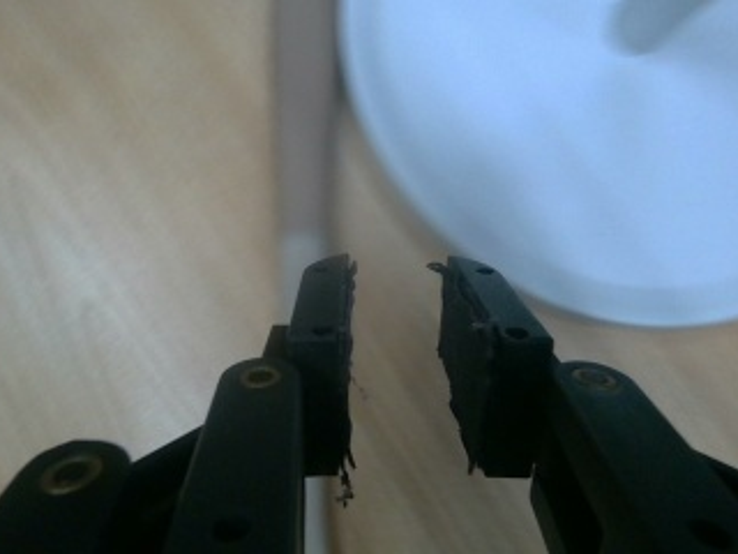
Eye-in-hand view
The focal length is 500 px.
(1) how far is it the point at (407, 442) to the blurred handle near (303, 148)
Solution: 0.105 meters
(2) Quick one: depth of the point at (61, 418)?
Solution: 0.154 meters
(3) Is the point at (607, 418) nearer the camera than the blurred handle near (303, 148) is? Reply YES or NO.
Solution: YES
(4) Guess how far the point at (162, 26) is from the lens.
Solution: 0.174 meters
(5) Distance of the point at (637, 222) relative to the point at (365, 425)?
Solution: 0.115 meters
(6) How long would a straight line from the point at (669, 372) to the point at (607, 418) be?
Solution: 0.138 meters
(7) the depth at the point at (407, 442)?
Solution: 0.165 meters
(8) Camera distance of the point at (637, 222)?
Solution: 0.175 meters
